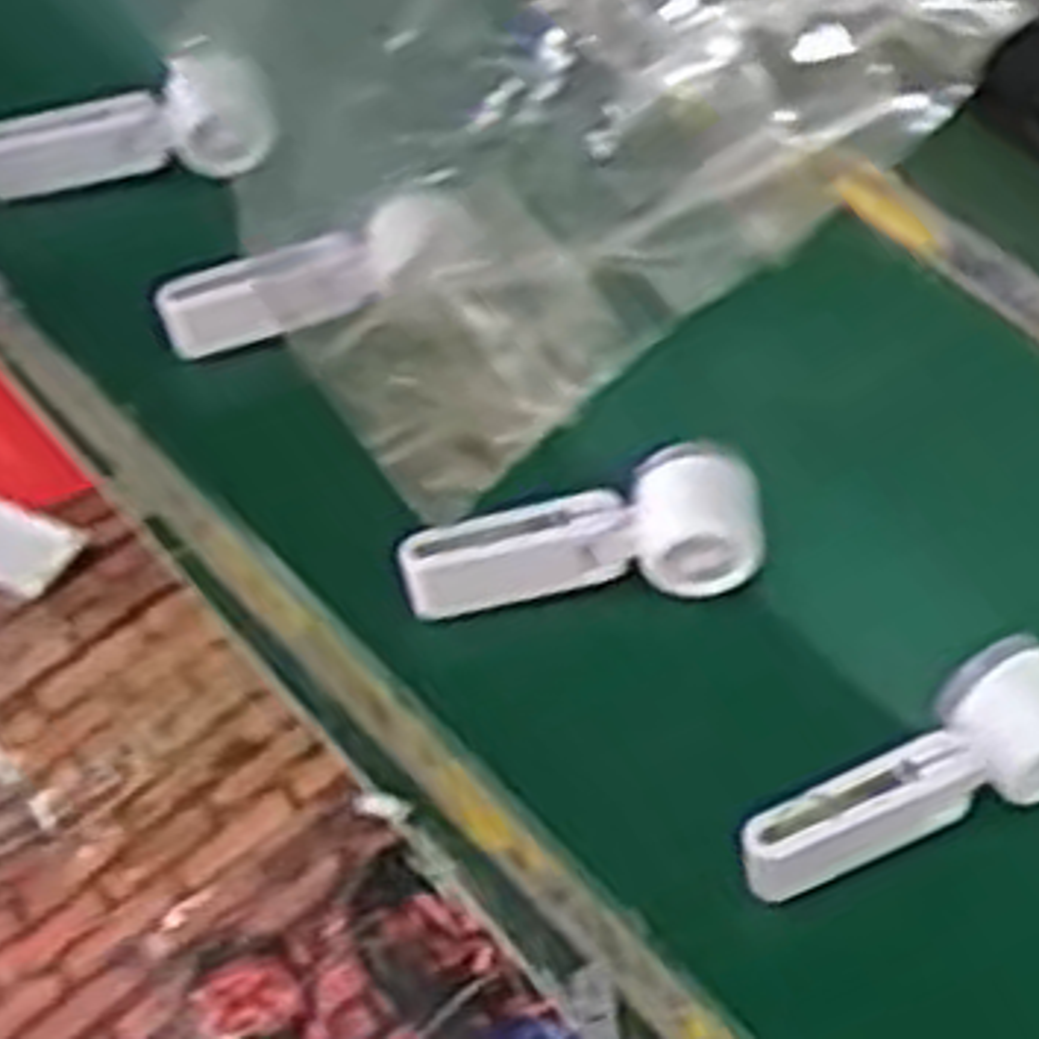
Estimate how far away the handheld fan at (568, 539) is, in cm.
92.1
